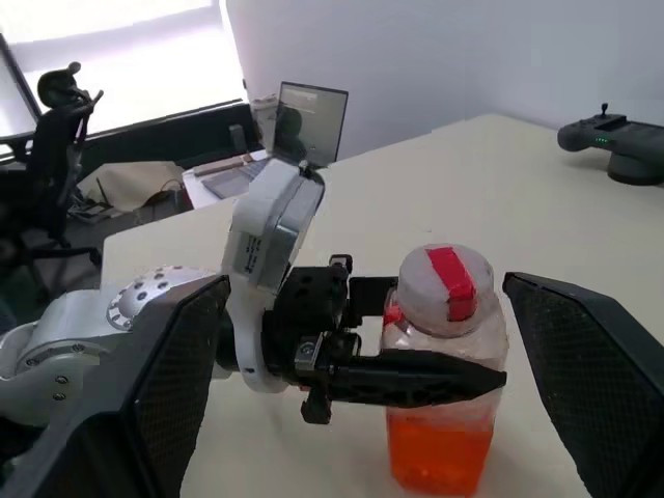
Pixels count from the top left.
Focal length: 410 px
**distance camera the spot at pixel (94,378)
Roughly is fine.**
6 cm

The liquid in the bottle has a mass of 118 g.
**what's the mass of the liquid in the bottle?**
118 g

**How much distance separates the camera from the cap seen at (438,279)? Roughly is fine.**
16 cm

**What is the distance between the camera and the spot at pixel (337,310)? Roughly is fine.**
19 cm

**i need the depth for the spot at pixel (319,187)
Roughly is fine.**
17 cm

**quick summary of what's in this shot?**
A white robot arm with a black gripper is holding a bottle above a pale table, with a laptop and a chair in the background.

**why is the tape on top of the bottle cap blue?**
The tape on the cap is red, not blue.

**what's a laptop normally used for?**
Portable computing work

